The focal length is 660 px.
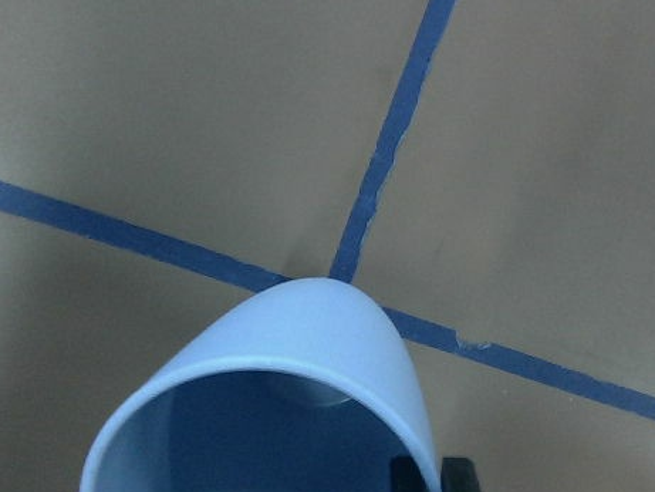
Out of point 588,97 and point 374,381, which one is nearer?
point 374,381

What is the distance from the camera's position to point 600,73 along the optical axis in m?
0.27

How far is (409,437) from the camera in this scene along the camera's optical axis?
13.6cm

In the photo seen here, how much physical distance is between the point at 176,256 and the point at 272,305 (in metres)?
0.08

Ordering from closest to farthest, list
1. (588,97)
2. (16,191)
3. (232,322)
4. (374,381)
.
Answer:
(374,381), (232,322), (16,191), (588,97)

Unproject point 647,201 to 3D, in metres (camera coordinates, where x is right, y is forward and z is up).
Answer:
(0.138, 0.275, 0.019)

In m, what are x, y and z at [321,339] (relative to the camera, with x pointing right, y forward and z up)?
(-0.001, 0.153, -0.022)

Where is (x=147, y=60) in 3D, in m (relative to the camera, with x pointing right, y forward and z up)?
(-0.065, 0.246, 0.067)

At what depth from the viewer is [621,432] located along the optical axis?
284 mm

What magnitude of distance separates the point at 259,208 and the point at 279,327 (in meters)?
0.10

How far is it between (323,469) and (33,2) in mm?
188

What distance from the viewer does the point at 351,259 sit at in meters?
0.26

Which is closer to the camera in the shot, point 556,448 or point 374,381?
point 374,381

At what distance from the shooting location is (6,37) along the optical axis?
24.0 centimetres

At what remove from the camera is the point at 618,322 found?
0.916 ft

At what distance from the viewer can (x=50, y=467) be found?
25.5 cm

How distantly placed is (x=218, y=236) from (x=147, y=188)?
0.102 ft

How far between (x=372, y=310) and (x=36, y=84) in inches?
5.63

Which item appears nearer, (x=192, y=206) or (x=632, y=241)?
(x=192, y=206)

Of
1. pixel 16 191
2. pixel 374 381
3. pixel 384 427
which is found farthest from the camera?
pixel 16 191

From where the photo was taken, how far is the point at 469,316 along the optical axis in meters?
0.27

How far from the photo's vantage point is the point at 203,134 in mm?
251

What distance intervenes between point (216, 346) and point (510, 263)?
16.0 centimetres
